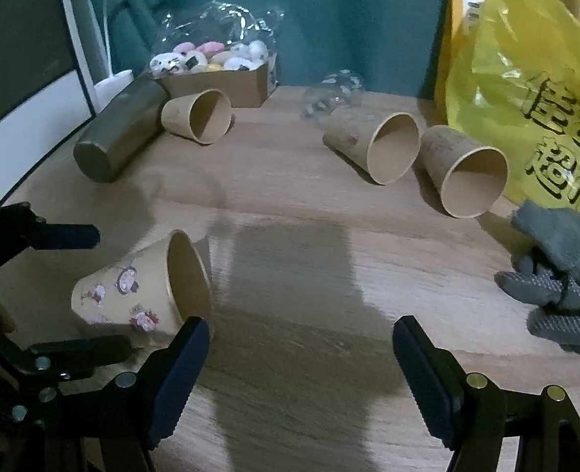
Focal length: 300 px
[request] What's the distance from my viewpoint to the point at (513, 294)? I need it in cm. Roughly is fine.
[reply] Roughly 18 cm.
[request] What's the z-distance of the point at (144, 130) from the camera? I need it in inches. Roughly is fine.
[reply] Depth: 14 in.
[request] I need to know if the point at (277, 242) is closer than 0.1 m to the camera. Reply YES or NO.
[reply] NO
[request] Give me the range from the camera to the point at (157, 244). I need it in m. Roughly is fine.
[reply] I'd say 0.16 m.
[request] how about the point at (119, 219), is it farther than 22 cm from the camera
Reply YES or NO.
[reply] YES
